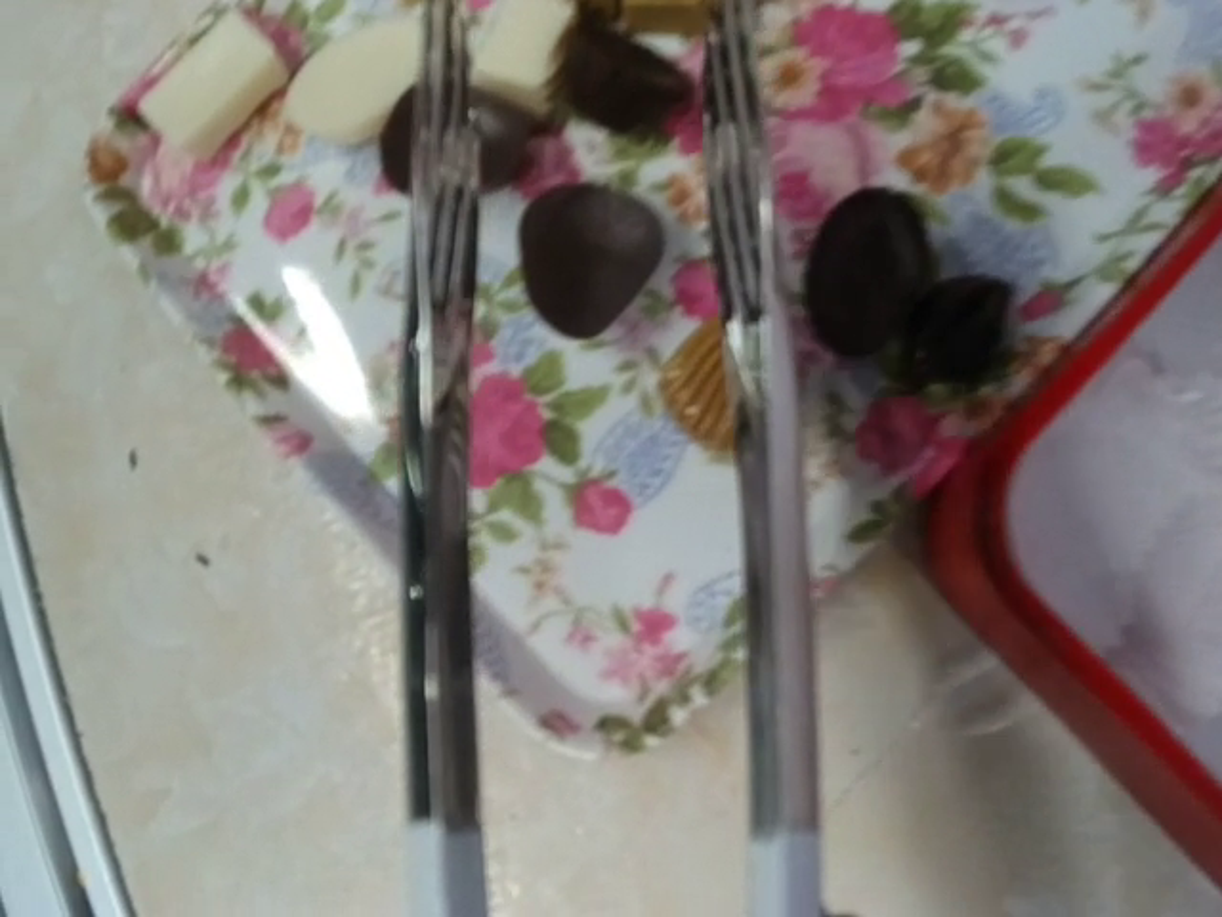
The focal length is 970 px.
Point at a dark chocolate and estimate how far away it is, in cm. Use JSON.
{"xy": [592, 243], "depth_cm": 19.8}
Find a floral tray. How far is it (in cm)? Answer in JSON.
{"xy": [1054, 151], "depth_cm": 20.9}
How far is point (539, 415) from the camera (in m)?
0.220
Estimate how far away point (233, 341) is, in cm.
22.8
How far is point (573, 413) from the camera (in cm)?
21.8
